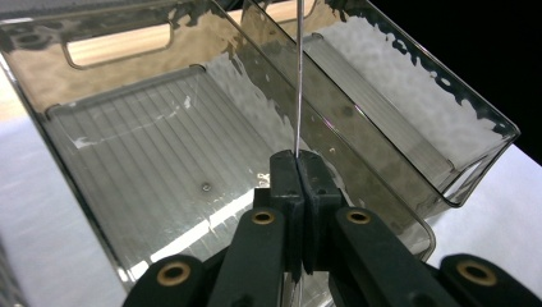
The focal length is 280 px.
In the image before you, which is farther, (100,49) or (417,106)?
(417,106)

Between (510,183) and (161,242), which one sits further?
(510,183)

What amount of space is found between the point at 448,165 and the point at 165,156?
30.8cm

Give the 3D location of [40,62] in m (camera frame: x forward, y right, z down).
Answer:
(0.194, -0.163, -0.065)

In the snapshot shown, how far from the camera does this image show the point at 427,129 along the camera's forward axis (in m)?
0.330

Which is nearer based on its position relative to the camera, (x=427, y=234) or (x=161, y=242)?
(x=427, y=234)

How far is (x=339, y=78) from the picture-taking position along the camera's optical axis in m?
0.356

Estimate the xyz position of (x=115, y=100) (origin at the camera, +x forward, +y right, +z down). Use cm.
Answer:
(24.8, -13.9, -4.8)

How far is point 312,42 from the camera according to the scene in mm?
381

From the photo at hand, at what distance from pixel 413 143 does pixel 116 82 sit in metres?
0.322

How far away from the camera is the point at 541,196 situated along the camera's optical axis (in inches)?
13.48

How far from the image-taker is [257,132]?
271 mm

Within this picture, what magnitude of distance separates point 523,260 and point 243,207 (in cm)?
29.1

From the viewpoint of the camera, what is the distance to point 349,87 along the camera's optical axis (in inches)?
13.86

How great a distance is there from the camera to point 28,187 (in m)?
0.193

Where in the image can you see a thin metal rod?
(298, 77)

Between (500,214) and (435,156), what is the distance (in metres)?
0.091

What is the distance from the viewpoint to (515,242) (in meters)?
0.290
